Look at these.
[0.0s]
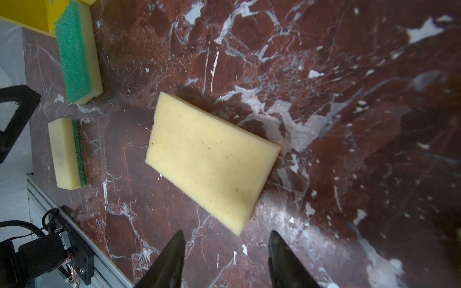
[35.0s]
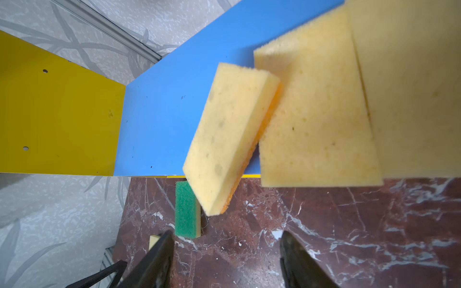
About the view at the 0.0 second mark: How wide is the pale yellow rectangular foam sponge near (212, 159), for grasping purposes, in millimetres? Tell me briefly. I'd say 72 millimeters.
